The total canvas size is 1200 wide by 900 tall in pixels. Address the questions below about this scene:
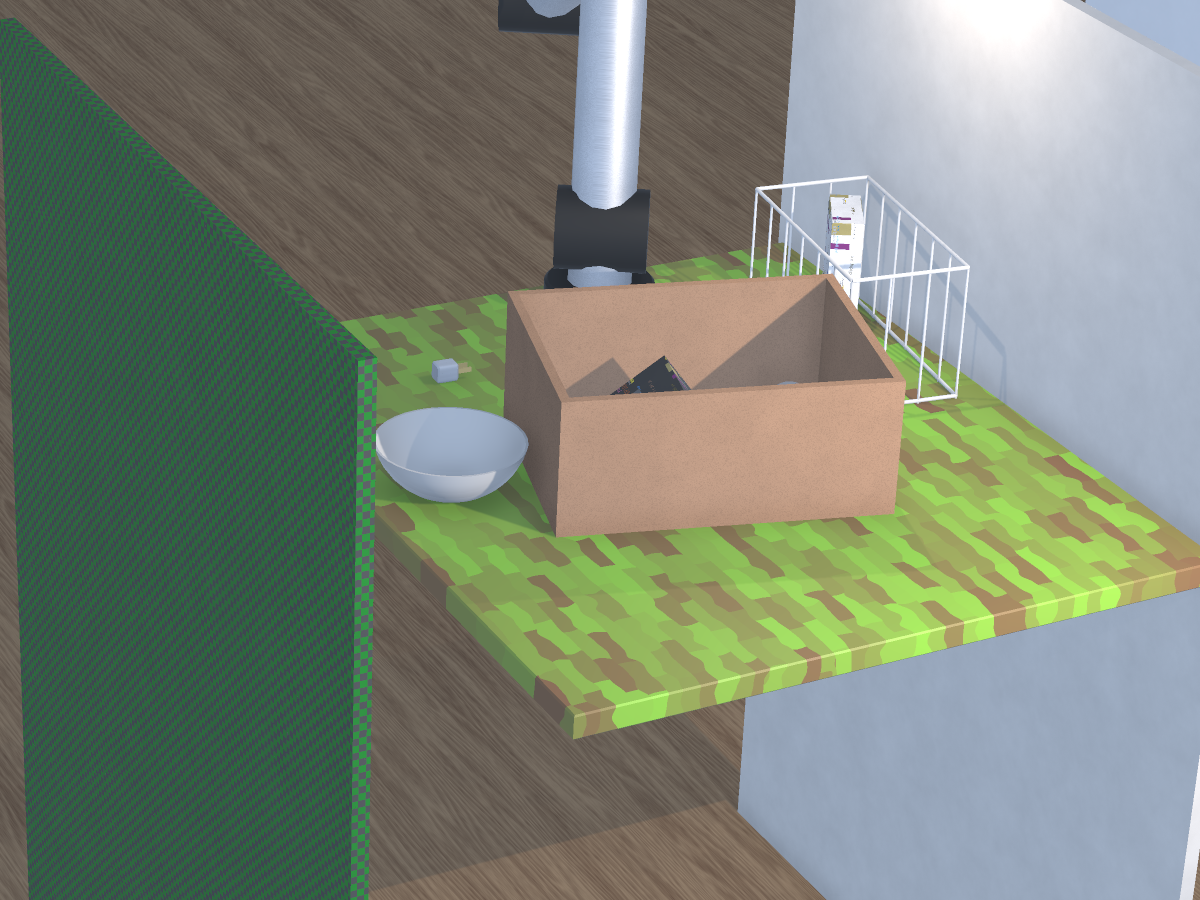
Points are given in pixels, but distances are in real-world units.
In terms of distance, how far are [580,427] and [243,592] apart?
0.454 metres

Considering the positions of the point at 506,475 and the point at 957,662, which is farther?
the point at 957,662

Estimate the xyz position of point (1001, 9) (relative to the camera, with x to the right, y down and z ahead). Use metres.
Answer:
(0.477, -0.524, 4.257)

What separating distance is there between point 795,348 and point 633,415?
1.325ft

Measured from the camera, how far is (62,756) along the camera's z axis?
14.595ft

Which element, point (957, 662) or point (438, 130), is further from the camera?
point (438, 130)

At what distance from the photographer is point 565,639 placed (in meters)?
3.842

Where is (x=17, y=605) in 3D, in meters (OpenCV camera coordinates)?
(-0.926, 0.247, 5.694)

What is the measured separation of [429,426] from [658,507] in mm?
312

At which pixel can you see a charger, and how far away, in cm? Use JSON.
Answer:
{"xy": [448, 370], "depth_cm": 438.2}

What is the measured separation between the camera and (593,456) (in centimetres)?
401.0

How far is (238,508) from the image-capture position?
3732mm

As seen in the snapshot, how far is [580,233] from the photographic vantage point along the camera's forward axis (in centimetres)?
452.1

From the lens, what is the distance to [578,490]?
158.50 inches

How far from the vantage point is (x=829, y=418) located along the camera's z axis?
4.056 meters

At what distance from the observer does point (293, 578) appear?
362.7cm

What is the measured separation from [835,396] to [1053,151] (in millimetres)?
430

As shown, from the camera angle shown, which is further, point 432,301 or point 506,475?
point 432,301
